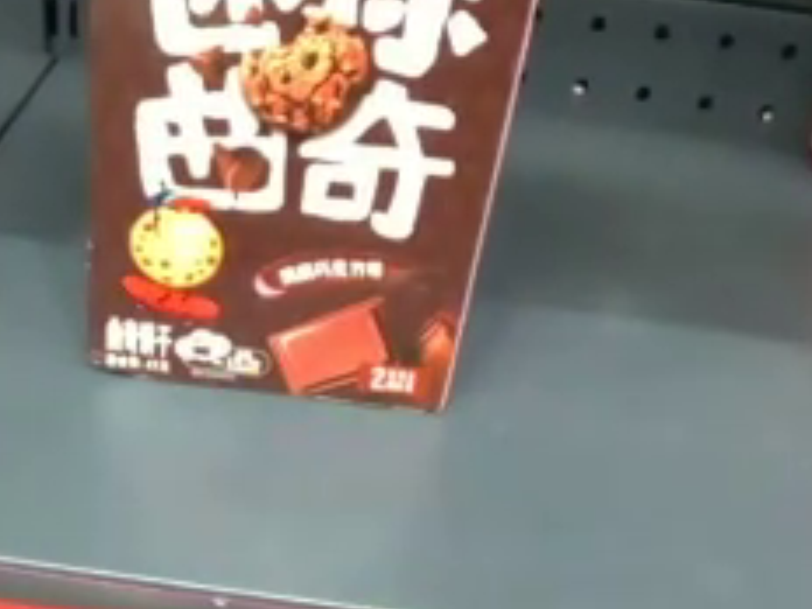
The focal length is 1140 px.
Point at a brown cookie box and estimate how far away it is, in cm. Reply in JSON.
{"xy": [309, 113], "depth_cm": 21.9}
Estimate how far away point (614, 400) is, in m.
0.268
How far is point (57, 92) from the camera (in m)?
0.380
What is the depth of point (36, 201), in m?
0.321
